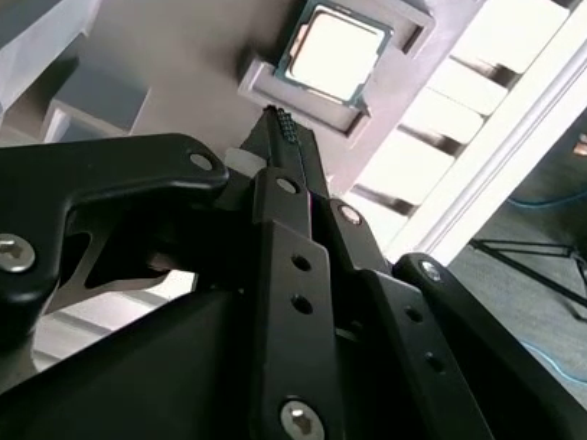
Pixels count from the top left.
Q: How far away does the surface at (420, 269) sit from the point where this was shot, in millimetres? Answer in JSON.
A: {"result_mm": 123}
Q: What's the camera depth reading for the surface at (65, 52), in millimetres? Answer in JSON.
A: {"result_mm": 238}
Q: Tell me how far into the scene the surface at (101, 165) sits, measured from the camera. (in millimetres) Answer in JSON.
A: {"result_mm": 97}
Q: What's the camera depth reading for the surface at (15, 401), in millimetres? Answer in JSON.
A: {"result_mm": 60}
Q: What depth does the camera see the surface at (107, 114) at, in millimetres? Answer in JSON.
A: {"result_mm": 221}
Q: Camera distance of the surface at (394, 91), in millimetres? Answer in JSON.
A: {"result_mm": 257}
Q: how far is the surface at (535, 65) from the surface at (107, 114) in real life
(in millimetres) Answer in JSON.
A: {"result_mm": 188}
